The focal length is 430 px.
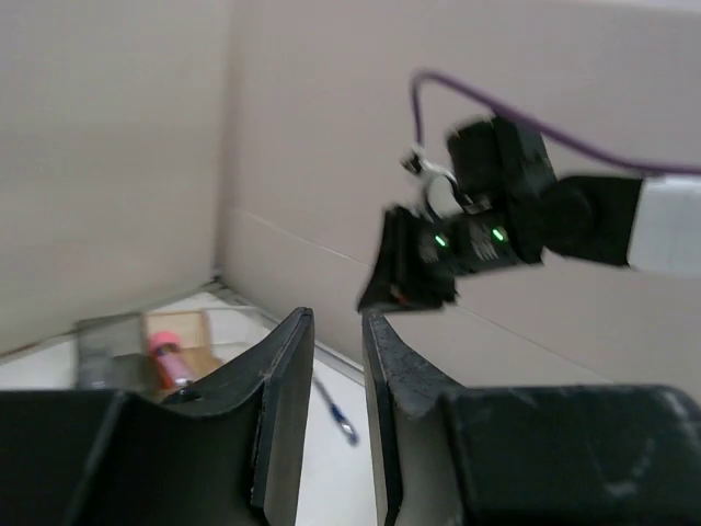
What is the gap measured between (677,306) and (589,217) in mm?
304

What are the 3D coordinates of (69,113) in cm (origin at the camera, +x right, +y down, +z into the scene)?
(-35.9, -19.7, 53.6)

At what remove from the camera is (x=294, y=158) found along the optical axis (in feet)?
2.30

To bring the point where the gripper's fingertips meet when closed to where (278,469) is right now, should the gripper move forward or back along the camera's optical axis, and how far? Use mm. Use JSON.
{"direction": "back", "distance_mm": 63}

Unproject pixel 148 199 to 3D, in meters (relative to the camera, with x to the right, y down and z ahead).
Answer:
(-0.324, -0.109, 0.675)

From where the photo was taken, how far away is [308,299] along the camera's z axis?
0.77m

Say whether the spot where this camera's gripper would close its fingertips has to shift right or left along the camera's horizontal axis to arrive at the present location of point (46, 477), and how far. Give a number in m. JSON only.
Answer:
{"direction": "left", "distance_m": 0.016}

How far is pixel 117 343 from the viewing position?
57.3cm

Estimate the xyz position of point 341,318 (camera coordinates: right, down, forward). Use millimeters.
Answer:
(-21, 84, 738)

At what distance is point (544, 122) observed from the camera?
489 millimetres

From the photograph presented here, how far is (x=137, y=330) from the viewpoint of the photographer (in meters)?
0.58

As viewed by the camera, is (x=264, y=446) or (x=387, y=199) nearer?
(x=264, y=446)

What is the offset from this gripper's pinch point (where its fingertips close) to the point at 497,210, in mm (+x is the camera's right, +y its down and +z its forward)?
(119, -62, 185)

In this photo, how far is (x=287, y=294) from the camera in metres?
0.79

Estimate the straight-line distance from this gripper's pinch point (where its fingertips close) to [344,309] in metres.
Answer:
0.58

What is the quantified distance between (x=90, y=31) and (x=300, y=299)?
488 millimetres

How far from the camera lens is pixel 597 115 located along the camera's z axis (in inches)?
18.13

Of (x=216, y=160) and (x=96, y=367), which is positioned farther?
(x=216, y=160)

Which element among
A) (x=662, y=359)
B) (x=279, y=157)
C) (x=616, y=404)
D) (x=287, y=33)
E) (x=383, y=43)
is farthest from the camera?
(x=279, y=157)

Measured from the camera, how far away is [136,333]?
0.58 m

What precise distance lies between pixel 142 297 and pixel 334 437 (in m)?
0.42

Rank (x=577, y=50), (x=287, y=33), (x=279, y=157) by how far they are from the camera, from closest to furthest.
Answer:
1. (x=577, y=50)
2. (x=287, y=33)
3. (x=279, y=157)

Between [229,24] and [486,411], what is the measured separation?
788 millimetres

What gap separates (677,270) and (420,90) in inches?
15.79

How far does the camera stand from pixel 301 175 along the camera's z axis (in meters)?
0.70

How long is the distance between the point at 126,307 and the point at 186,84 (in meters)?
0.37

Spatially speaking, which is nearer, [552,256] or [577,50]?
[577,50]
